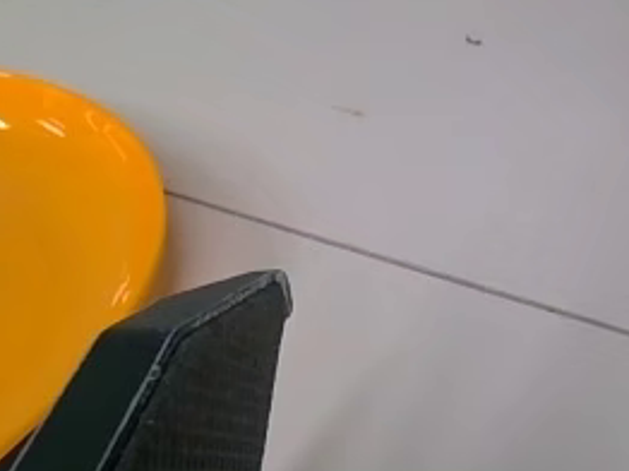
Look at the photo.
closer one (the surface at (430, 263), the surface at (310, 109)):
The surface at (430, 263)
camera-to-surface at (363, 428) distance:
21.9 centimetres
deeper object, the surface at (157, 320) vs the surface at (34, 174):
The surface at (34, 174)
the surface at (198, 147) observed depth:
31.9 centimetres
